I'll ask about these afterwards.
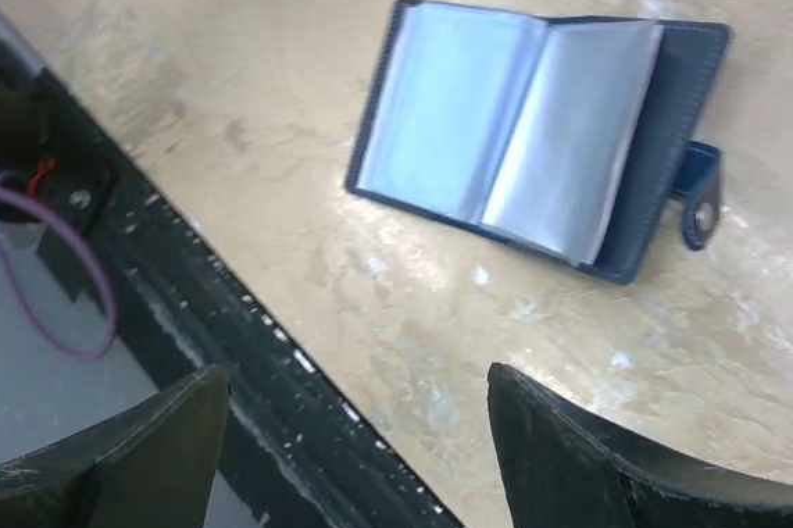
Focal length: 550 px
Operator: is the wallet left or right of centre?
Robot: Right.
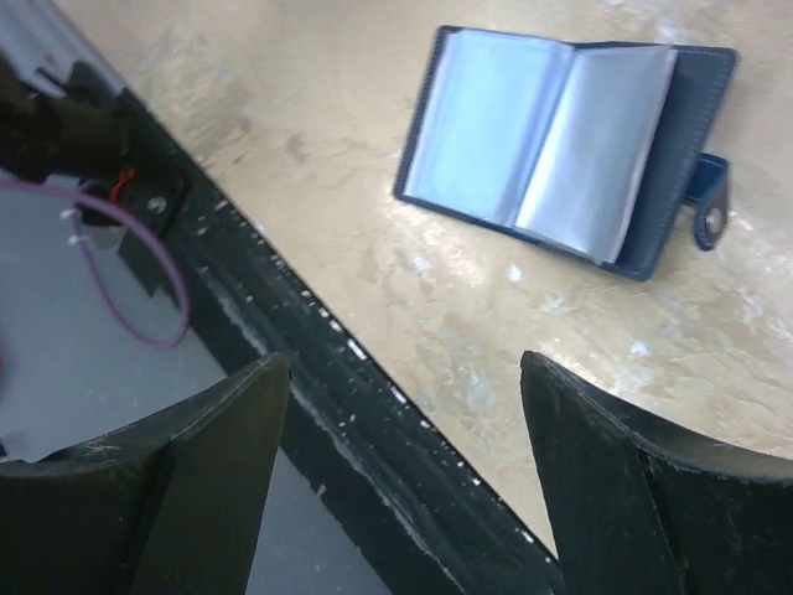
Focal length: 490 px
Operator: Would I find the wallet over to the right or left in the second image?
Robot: Right.
